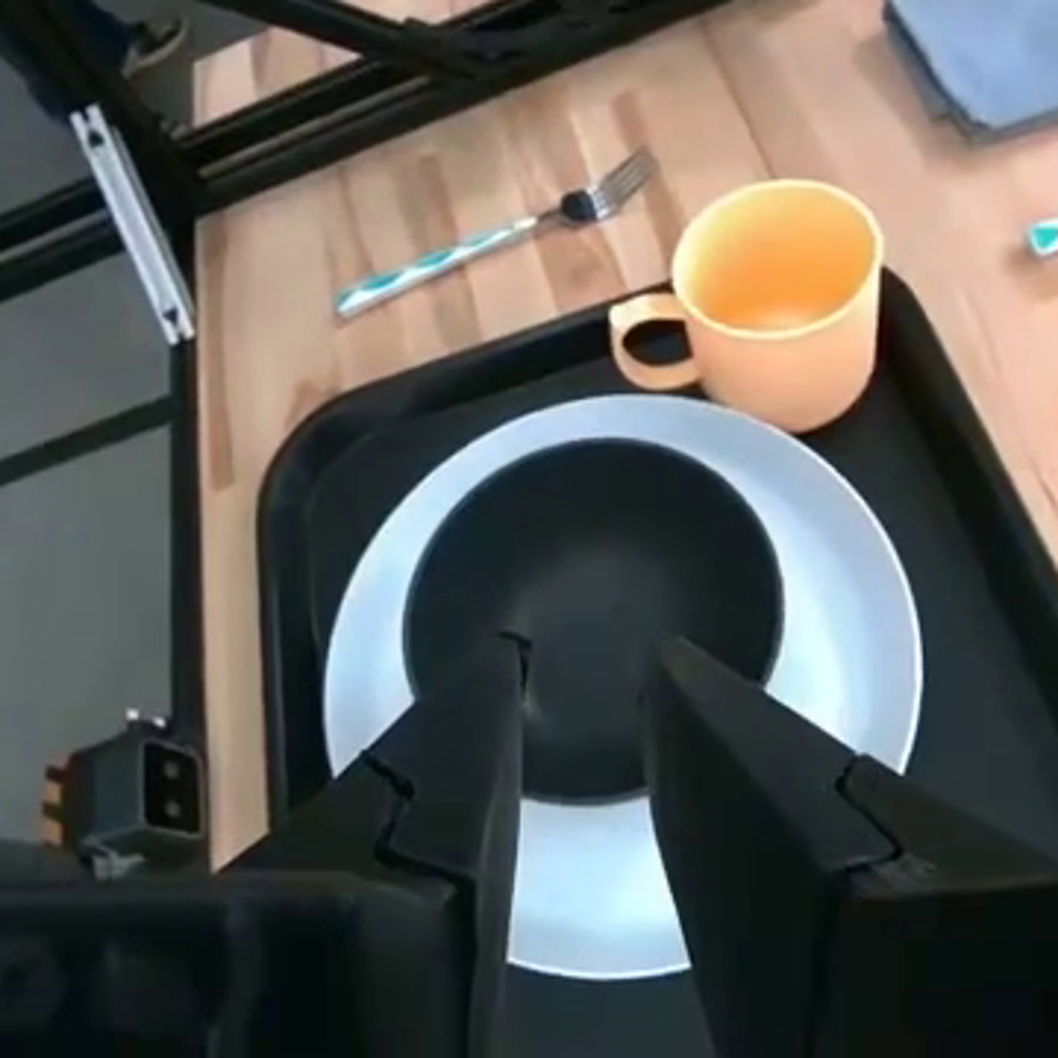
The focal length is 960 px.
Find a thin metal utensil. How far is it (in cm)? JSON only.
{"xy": [589, 204], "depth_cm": 57.3}
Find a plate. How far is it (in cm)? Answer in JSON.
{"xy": [595, 930], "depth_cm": 37.9}
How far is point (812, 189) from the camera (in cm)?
40.5
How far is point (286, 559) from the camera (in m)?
0.509
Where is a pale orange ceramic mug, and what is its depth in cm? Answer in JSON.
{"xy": [771, 298], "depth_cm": 44.5}
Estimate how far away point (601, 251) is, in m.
0.557
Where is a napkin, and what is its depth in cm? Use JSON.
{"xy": [1015, 60], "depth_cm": 51.4}
